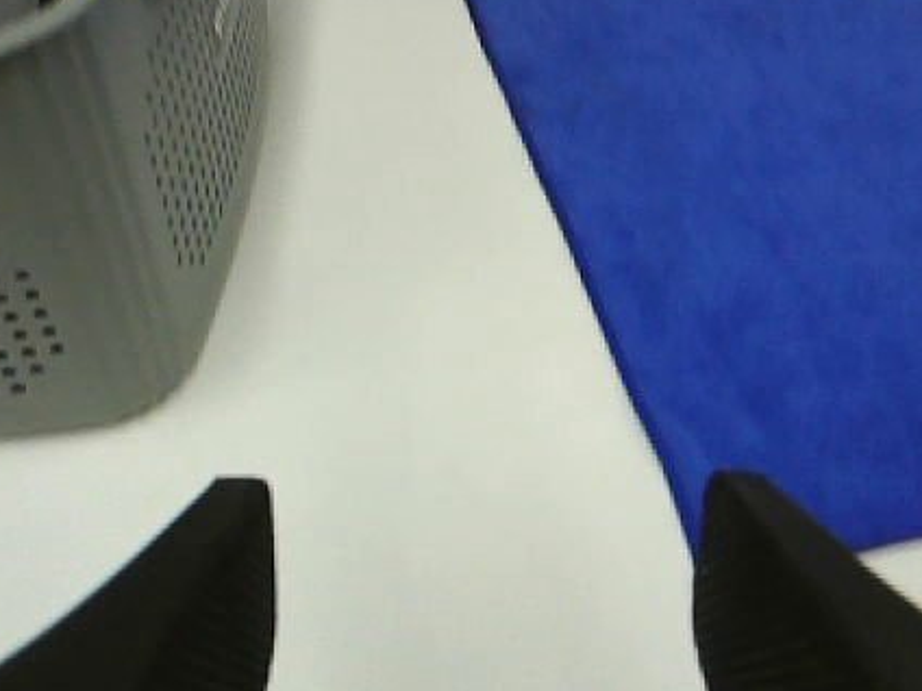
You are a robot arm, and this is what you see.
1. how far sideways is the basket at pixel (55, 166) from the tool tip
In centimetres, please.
That's 13.3 cm to the left.
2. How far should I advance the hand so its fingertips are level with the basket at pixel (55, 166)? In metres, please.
0.234 m more.
